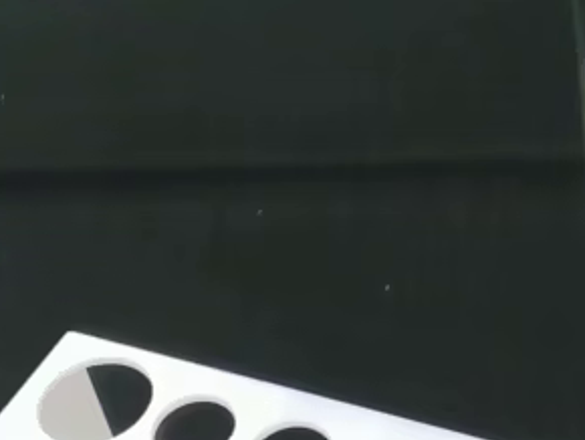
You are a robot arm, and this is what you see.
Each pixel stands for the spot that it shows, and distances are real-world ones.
Q: Please estimate how far point (575, 81) lies from point (150, 5). No need to be exact. Answer in a sentence.
A: The distance of point (575, 81) from point (150, 5) is about 23 centimeters.
Q: What's the 3D distance point (91, 118) to point (515, 65)? No need to be exact. Answer in a sentence.
A: The vector from point (91, 118) to point (515, 65) has a length of 20 centimeters.
Q: How far is point (150, 5) from me, looking through this camera? No need to be exact. Answer in a sentence.
A: From where the picture was taken, point (150, 5) is about 67 centimeters away.
Q: Is point (81, 430) more than 20 centimeters from where the picture was taken? (yes/no)
A: Yes.
Q: Where along the depth axis is point (515, 65), counting from the camera? No need to be exact. Answer in a sentence.
A: From the viewpoint of this photo, point (515, 65) is 58 centimeters away.
Q: Compute the depth of point (39, 214) in camera coordinates. No need to be exact. Answer in a sentence.
A: Point (39, 214) is at a depth of 55 centimeters.
Q: Based on this photo, what's the distance between point (349, 110) and point (81, 430)? No need to be exact. Answer in a sentence.
A: The 3D distance between point (349, 110) and point (81, 430) comes to 26 centimeters.
